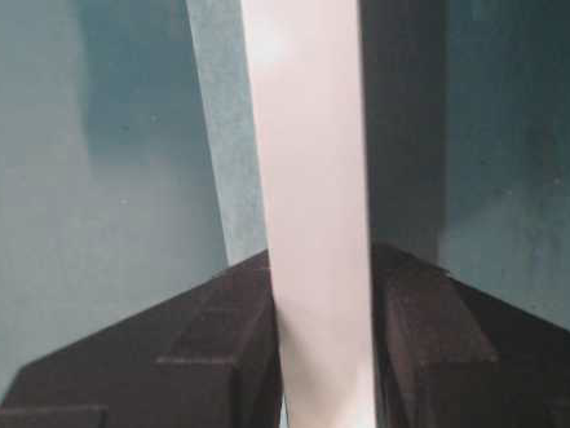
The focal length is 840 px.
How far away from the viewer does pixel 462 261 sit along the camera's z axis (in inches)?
6.95

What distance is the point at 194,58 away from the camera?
15.9 cm

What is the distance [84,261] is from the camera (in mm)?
181

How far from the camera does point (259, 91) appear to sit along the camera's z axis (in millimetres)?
107

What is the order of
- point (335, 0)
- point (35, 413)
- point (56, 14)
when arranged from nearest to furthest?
point (35, 413) → point (335, 0) → point (56, 14)

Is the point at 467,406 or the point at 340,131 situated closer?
the point at 467,406

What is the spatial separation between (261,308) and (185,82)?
0.205 ft

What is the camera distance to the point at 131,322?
0.347ft

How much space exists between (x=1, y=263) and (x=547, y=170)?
116 millimetres

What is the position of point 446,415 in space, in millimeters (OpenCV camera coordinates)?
(16, 20, 84)

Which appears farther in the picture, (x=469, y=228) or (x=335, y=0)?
(x=469, y=228)

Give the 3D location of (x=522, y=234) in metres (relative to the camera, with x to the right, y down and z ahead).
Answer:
(0.049, 0.004, 0.173)

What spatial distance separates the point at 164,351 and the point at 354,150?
35mm

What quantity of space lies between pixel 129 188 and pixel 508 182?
7.7 cm

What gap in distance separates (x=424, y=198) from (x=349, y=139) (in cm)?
6.5

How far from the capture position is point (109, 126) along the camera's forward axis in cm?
16.7

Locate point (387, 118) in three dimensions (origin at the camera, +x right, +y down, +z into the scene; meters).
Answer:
(0.020, -0.019, 0.163)

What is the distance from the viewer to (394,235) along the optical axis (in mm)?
175

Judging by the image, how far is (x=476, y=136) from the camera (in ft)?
0.54

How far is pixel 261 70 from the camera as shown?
4.18 inches

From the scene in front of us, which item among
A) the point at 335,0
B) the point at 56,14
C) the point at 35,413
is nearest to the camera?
the point at 35,413

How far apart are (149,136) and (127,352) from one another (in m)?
0.08

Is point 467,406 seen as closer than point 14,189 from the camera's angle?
Yes
